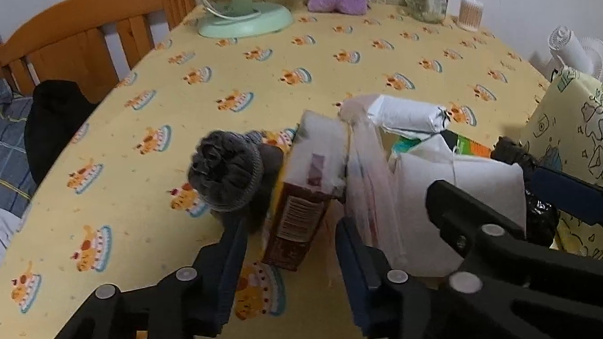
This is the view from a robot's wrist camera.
**How wide does the small brown tissue pack located at <312, 178> measure? Reply in plain English.**
Somewhere near 2.0 cm.

**The small brown tissue pack located at <312, 178> is how far from the camera? Reply in plain English.**
Approximately 9.9 cm.

